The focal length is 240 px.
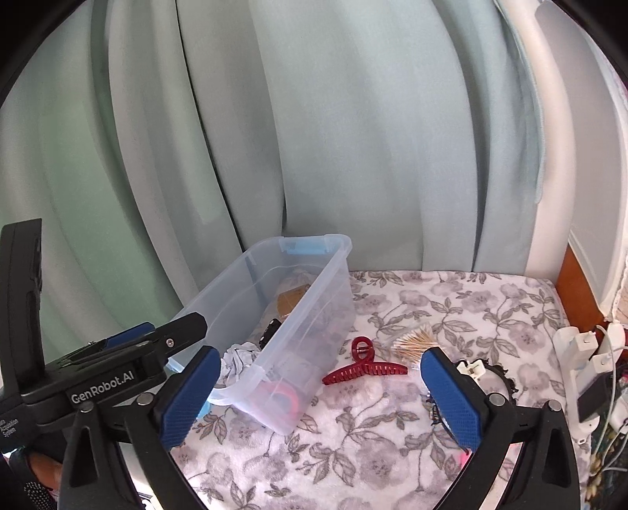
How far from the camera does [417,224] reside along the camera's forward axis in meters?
0.42

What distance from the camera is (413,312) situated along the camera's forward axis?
0.42 m

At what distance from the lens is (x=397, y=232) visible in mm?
445

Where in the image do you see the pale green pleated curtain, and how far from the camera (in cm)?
(353, 137), 33.6 cm

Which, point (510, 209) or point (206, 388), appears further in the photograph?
point (510, 209)

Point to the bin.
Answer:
[274,314]

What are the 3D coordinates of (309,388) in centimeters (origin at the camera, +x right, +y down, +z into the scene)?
(-1.3, 16.3, 32.2)

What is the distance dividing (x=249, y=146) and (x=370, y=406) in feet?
1.58

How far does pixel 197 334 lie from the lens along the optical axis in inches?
5.53

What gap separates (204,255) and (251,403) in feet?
1.04

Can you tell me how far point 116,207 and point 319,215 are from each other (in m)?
0.39

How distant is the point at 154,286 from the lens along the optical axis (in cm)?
40.3

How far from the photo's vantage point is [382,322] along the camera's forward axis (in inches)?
16.64

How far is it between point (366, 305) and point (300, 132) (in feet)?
1.12

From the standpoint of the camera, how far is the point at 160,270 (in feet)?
1.34

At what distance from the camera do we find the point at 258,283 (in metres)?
0.47

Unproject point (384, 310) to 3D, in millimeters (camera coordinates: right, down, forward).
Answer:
(126, 66, 445)

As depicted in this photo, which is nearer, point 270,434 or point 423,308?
point 270,434

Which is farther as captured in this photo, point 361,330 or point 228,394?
point 361,330
